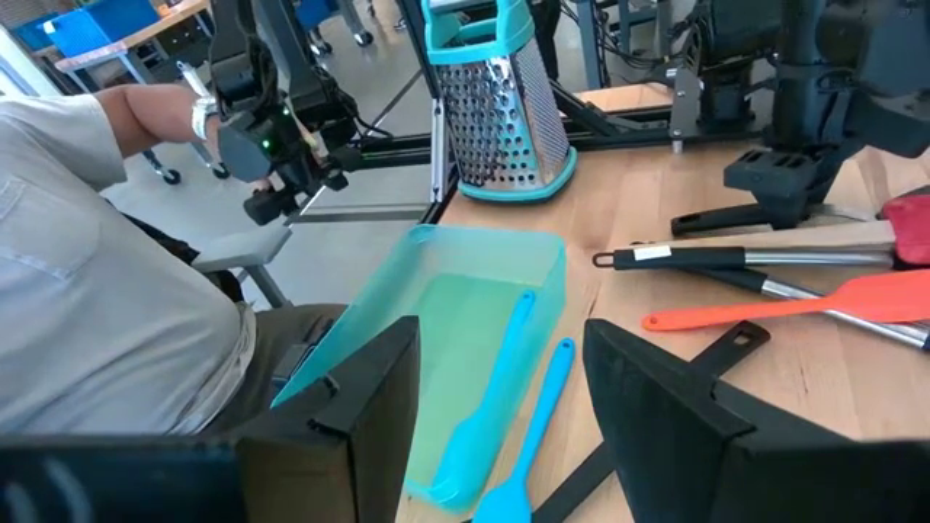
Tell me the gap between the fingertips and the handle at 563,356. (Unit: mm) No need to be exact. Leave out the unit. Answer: 325
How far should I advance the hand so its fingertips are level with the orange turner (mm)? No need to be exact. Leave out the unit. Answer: 221
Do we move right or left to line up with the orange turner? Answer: right
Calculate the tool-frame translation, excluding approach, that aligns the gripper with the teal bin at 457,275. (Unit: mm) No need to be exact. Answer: 18 left, 156 down
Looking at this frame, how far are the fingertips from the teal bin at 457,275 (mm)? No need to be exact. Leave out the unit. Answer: 443
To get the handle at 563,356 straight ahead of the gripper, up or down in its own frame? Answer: down
